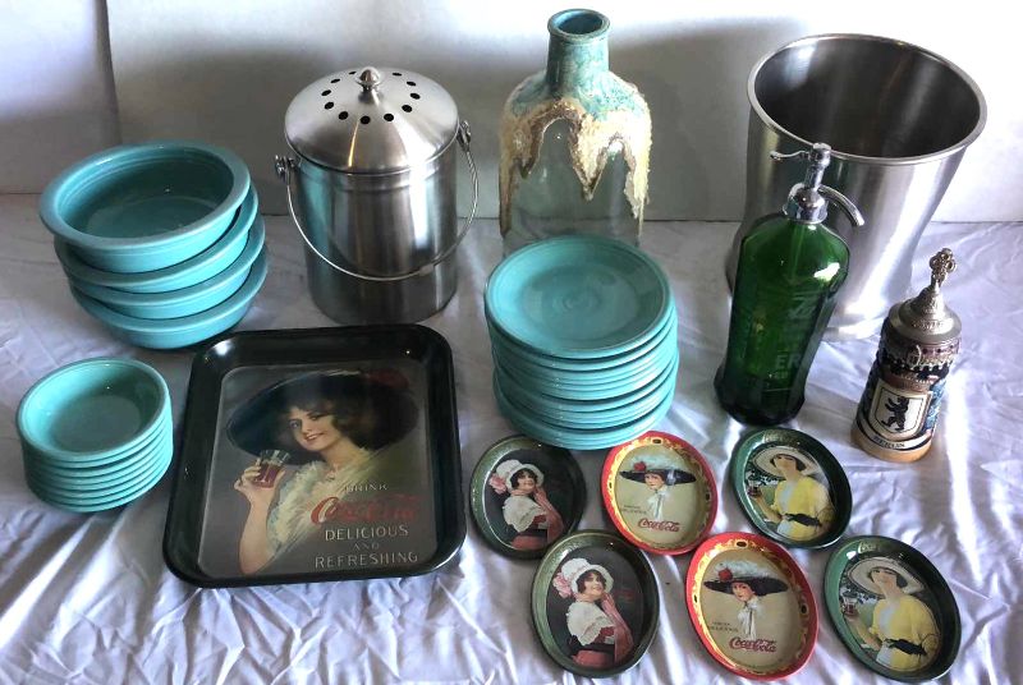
[request] how far away is the turquoise glazed vase from the camera in this shot
[reply] about 1.57 m
[request] depth of the stainless steel compost bin
[reply] about 1.52 m
[request] Depth of pixel [558, 285] from the viewer?
[reply] about 1.54 m
[request] I'd like the distance from the camera to the rectangular coca-cola tray.
[reply] about 1.52 m
[request] Report the depth value at pixel [211, 550].
[reply] about 1.44 m
[request] Tell me how far into the scene pixel [877, 42] sits, measured from the camera.
[reply] about 1.61 m
